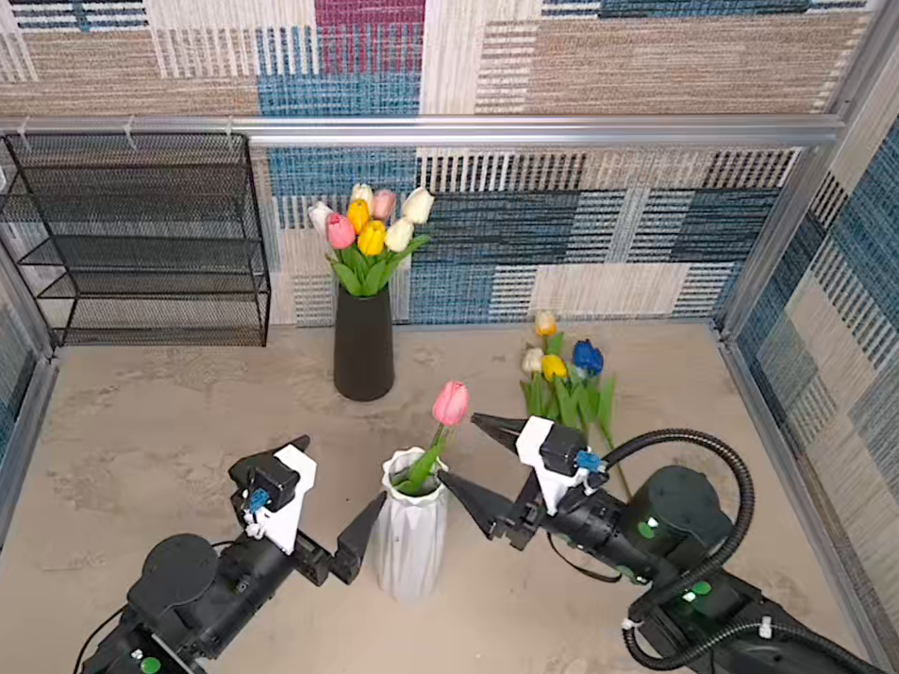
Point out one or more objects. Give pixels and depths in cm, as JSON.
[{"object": "black cylindrical vase", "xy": [363, 356], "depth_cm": 112.4}, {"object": "cream white tulip", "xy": [419, 202], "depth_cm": 93.1}, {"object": "blue tulip", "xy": [587, 356], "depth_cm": 113.6}, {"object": "black wire shelf rack", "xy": [124, 240], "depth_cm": 113.1}]
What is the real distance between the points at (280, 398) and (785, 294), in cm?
82.1
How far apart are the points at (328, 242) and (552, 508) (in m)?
0.472
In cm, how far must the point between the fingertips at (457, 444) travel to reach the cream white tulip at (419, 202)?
38.9
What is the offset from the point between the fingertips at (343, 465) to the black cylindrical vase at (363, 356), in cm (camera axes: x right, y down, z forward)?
1.9, -13.1, 43.6
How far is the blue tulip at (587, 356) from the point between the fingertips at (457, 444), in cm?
53.6
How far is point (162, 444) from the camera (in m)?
1.089
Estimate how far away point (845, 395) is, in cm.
100.2
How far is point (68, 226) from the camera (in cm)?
111.1
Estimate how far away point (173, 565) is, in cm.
53.5
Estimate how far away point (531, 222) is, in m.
1.137
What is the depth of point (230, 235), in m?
1.137
